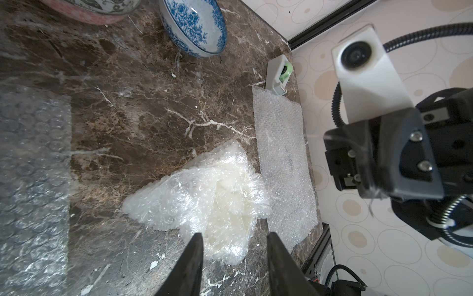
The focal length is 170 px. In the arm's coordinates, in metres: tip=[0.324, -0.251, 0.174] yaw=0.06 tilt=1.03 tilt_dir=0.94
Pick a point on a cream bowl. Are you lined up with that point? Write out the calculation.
Cream bowl: at (228, 197)
Going straight down, the gripper lands at: (165, 224)
Offset right in the picture ≈ 0.092 m
Offset up in the picture ≈ 0.020 m
Picture right, in the arm's axes = (cos(yaw), sin(yaw)) = (cos(0.06), sin(0.06)) = (0.998, 0.060)
Picture up, in the arm's axes = (-sin(yaw), cos(yaw)) = (-0.060, 0.998)
Move = offset right × picture right + offset up × picture up = 0.092 × (0.998, 0.060) + 0.020 × (-0.060, 0.998) = (0.091, 0.025) m
Goal = tip + move = (0.324, -0.251) + (0.091, 0.025) = (0.415, -0.226) m
Distance to move = √(0.091² + 0.025²) = 0.094 m
Lined up (within 0.02 m)? 0.094 ≥ 0.02, so no
